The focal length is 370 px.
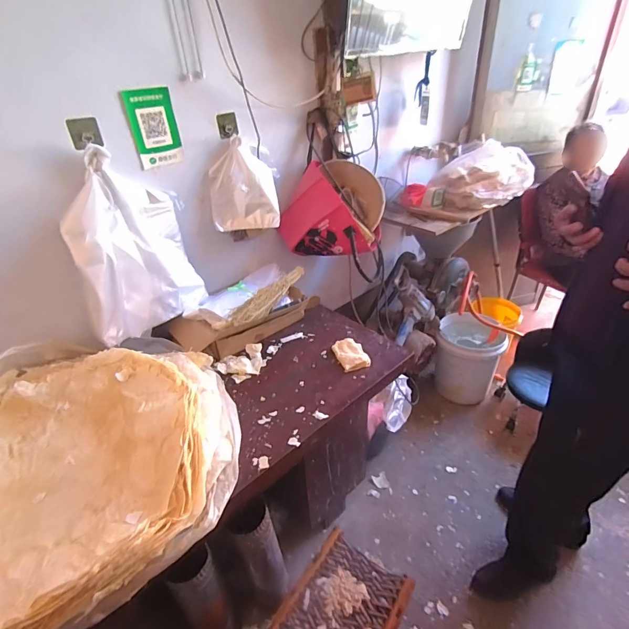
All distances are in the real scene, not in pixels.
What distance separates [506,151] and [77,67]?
4.997 feet

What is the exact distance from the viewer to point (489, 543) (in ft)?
4.379

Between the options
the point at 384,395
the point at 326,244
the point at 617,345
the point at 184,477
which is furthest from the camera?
the point at 384,395

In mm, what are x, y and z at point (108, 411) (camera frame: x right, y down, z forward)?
(-445, 211, 811)

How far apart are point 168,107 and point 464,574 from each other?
5.541 ft

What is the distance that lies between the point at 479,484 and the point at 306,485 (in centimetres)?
83.1

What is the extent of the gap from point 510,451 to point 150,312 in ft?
5.232

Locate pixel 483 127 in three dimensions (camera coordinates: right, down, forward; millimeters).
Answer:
(821, -911, 1823)

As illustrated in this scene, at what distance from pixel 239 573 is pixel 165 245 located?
1.032 metres

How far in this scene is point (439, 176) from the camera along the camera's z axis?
1576 mm

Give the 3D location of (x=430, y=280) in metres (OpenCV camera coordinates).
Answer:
(0.531, -0.157, 1.709)

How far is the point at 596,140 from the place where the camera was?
1.936m

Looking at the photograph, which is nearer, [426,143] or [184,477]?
[184,477]

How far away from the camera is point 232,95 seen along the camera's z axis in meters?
1.035

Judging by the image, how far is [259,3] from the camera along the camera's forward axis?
1.026 metres

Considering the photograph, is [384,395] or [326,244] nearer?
[326,244]

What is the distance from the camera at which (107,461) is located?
71.8cm

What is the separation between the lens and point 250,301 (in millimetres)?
1097

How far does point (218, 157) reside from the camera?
42.89 inches

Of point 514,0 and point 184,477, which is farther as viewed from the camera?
point 514,0

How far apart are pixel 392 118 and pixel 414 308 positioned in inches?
32.08

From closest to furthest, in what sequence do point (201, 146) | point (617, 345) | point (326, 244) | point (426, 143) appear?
point (617, 345)
point (201, 146)
point (326, 244)
point (426, 143)

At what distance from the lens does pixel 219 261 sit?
1.213 meters
